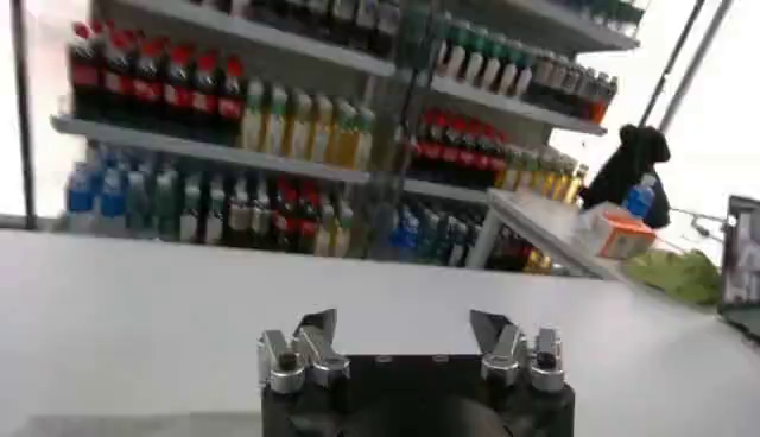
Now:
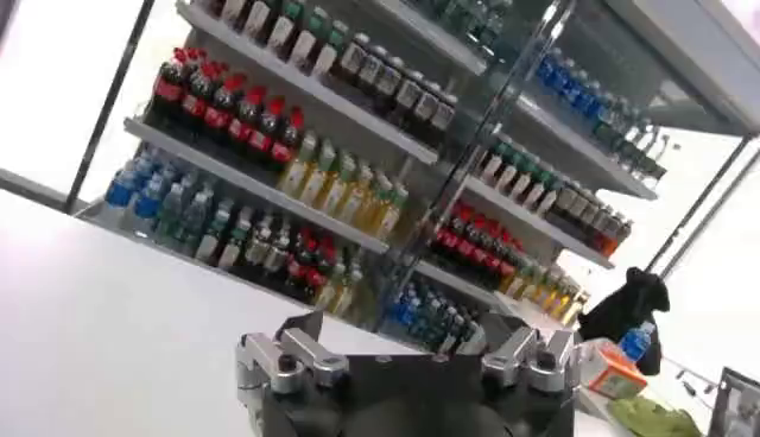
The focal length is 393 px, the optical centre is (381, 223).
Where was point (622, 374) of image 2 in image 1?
[630, 233]
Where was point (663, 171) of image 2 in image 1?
[640, 13]
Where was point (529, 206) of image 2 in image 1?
[505, 92]
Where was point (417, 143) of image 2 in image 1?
[369, 57]
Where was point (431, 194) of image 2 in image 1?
[398, 108]
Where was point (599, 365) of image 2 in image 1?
[604, 230]
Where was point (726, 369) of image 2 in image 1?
[732, 198]
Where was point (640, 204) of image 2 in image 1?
[622, 57]
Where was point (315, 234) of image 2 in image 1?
[294, 184]
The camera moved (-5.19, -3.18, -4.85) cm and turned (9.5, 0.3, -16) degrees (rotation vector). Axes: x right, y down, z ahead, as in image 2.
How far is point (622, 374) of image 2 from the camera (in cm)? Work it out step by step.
Same point in image 1: (630, 233)
Lens distortion: small
Corrected for the turn = (630, 233) rotated by (-9.5, -0.3, 16) degrees = (613, 369)
Shift in x = 613 - 622 = -9 px, too small to triangulate
Depth by eye ≈ 99.2 cm
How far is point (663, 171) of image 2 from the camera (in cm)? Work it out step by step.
Same point in image 1: (640, 13)
Lens distortion: small
Corrected for the turn = (640, 13) rotated by (-9.5, -0.3, 16) degrees = (659, 163)
Shift in y = 163 - 171 = -8 px, too small to triangulate
Depth by eye ≈ 165.6 cm
